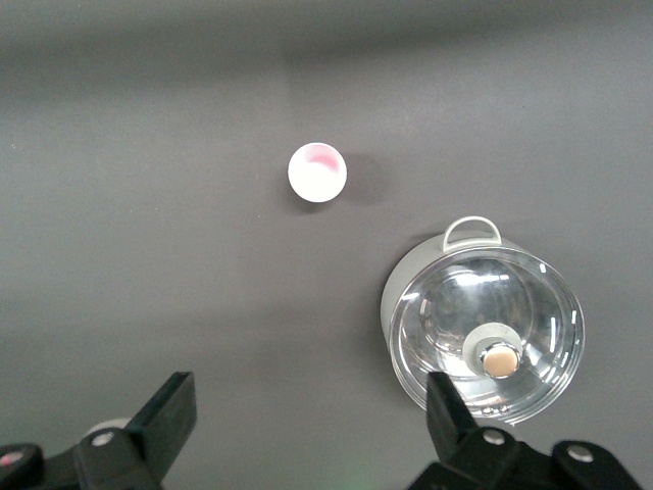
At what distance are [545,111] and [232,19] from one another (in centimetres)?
47.0

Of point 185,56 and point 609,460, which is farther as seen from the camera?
point 185,56

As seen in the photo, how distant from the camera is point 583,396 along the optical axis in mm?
630

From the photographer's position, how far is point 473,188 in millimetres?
586

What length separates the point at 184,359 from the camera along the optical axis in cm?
65.8

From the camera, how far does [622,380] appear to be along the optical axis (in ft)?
2.04

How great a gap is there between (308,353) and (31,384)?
492 mm

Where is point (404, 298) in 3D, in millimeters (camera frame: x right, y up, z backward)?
(97, -67, -509)

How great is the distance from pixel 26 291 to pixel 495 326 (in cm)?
72.9

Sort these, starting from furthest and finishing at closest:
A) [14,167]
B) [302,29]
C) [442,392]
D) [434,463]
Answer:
[14,167]
[302,29]
[442,392]
[434,463]

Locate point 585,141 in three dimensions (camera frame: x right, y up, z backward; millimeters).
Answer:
(370, 152, -565)

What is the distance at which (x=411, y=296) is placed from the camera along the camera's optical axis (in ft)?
1.72

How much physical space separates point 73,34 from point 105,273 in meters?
0.36

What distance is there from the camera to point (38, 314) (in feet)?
2.16

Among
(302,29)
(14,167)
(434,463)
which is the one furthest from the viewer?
(14,167)

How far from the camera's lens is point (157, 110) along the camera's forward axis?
59.3 centimetres

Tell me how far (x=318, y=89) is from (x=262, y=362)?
0.44m

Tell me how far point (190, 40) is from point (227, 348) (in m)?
0.48

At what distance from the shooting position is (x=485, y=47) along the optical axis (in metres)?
0.55

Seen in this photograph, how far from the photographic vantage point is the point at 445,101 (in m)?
0.57

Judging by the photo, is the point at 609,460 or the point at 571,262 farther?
the point at 571,262

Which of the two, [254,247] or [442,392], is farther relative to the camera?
[254,247]

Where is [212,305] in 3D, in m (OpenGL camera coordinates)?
(-0.189, -0.096, -0.639)
